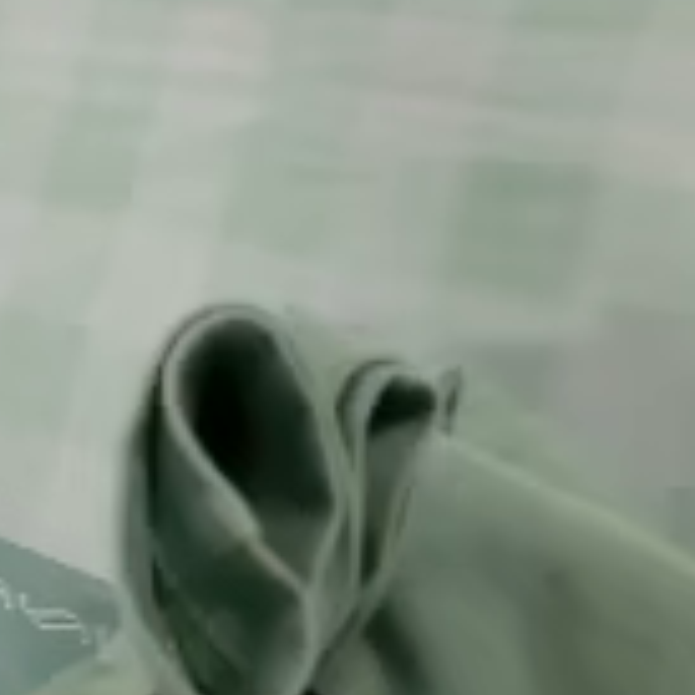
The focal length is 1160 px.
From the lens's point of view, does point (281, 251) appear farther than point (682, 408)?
Yes

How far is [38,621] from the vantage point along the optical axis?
367mm

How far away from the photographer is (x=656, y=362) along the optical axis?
0.304 m

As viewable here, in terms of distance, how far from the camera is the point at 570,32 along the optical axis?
1.123 feet

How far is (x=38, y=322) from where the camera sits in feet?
1.307

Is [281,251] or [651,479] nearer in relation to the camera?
[651,479]

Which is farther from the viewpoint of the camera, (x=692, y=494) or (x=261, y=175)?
(x=261, y=175)

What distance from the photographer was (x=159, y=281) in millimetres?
380

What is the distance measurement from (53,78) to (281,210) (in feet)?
0.381

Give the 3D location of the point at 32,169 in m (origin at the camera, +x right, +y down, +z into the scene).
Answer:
(-0.113, -0.064, 0.417)

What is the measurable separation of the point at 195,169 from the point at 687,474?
18.4 cm

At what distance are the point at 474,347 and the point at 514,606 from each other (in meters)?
0.074

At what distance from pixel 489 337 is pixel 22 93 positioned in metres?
0.209

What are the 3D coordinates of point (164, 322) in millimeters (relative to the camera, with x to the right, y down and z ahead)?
(-59, -8, 375)

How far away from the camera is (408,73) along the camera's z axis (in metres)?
0.361

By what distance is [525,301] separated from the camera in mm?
324

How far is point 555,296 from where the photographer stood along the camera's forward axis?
0.321 meters

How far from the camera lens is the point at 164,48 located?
0.405 m

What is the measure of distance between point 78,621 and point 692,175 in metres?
0.221

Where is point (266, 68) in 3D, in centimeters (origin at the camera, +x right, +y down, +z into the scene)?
(-2.6, -8.9, 38.4)
